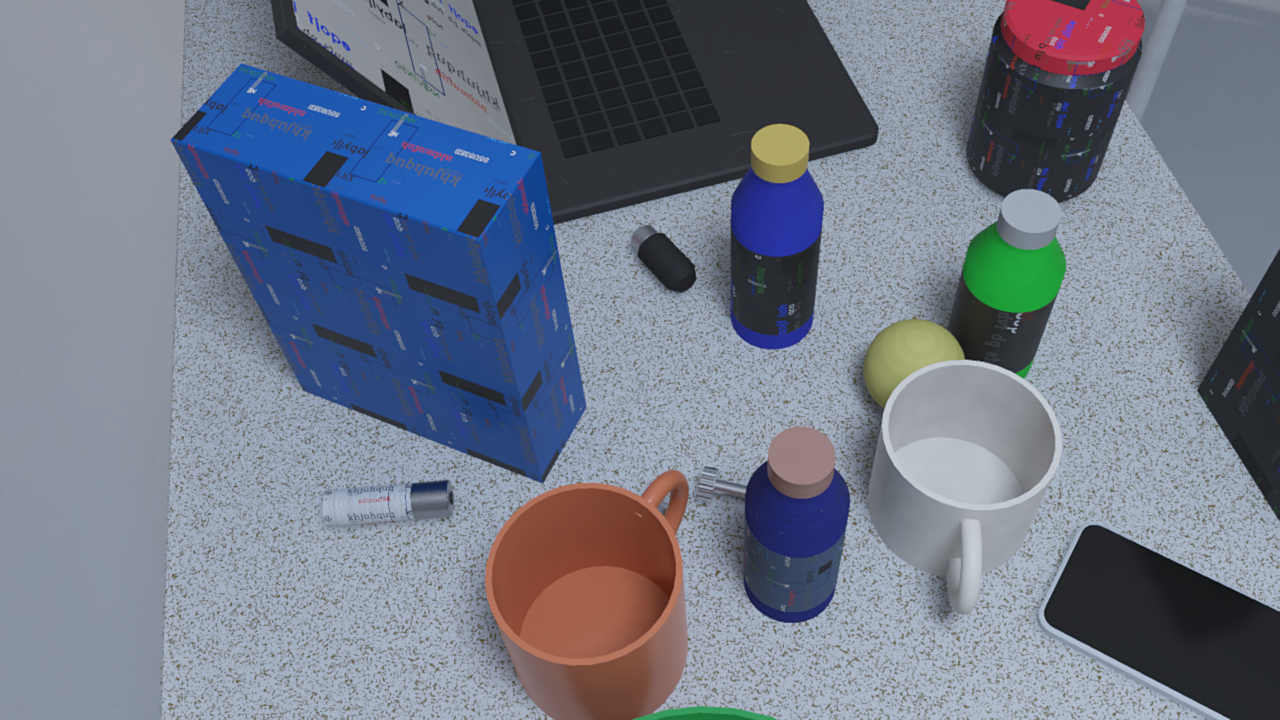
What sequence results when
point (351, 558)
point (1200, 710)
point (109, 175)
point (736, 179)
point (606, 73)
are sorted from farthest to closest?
point (109, 175)
point (606, 73)
point (736, 179)
point (351, 558)
point (1200, 710)

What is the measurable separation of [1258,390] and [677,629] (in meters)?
0.336

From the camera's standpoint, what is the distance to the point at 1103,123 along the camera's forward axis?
72.0 cm

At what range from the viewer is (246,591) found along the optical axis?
25.71 inches

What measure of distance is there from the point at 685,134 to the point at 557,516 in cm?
33.3

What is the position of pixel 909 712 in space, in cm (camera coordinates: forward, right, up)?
(59.3, 13.4, -17.6)

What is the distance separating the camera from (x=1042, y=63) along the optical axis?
68.7 cm

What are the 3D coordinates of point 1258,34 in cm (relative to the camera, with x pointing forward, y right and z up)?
(184.0, 95.7, 50.4)

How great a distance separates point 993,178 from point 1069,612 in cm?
29.6

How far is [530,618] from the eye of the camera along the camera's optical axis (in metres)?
0.629

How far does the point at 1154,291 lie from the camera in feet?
2.401

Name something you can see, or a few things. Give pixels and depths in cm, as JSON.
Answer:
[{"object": "plug", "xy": [664, 259], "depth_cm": 74.2}, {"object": "bottle", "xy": [1010, 283], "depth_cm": 62.3}]

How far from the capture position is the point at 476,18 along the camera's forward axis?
886 millimetres

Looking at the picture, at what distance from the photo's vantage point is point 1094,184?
0.785 metres

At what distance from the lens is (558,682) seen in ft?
1.789

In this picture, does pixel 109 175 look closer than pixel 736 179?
No

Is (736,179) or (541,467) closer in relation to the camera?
(541,467)

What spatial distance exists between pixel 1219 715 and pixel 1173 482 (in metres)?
0.133
